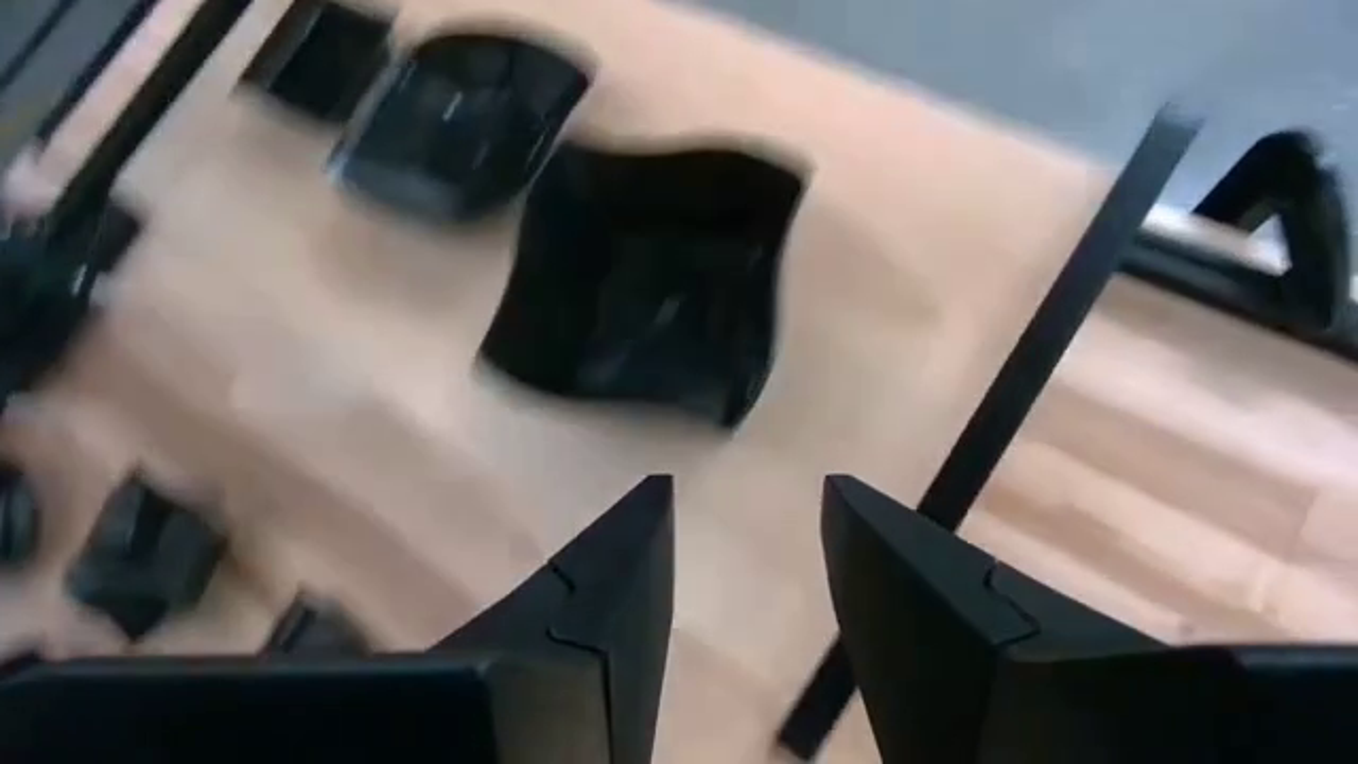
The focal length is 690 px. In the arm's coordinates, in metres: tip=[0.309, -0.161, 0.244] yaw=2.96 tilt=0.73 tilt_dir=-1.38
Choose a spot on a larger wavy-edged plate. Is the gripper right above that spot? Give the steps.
Larger wavy-edged plate: pixel (646, 287)
Spot straight below the gripper: (836, 547)
Error right in the image ≈ -0.053 m
Error up in the image ≈ 0.082 m
Image right, in the arm's axes = (cos(yaw), sin(yaw)) = (cos(2.96), sin(2.96)) = (-0.984, 0.181)
Image up, in the arm's axes = (-sin(yaw), cos(yaw)) = (-0.181, -0.984)
Move = error right × image right + error up × image up = -0.053 × (-0.984, 0.181) + 0.082 × (-0.181, -0.984) = (0.037, -0.090) m
Target = tip + move = (0.309, -0.161) + (0.037, -0.090) = (0.346, -0.251) m
Distance to move = √(0.037² + (-0.090)²) = 0.097 m
Lined up (within 0.02 m)? 0.097 ≥ 0.02, so no
